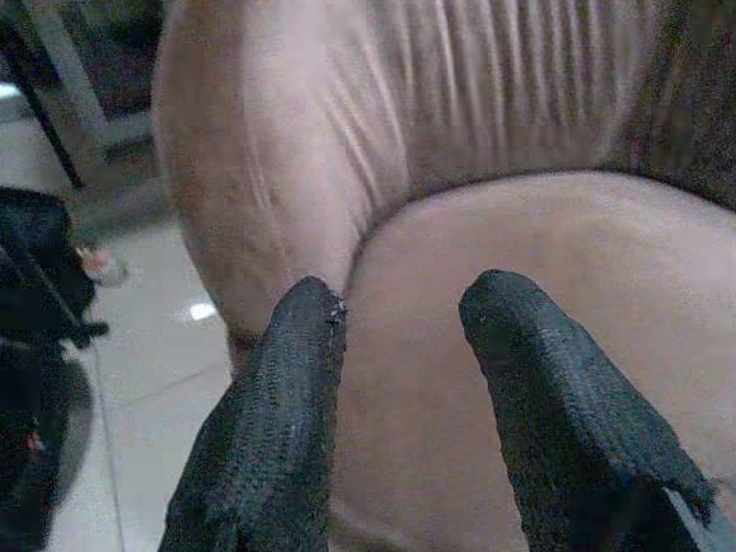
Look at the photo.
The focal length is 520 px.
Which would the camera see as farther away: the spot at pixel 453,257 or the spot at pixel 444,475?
the spot at pixel 453,257
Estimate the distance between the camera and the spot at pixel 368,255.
about 65.1 centimetres
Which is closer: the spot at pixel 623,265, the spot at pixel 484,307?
the spot at pixel 484,307
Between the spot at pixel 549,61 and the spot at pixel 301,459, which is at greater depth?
the spot at pixel 549,61
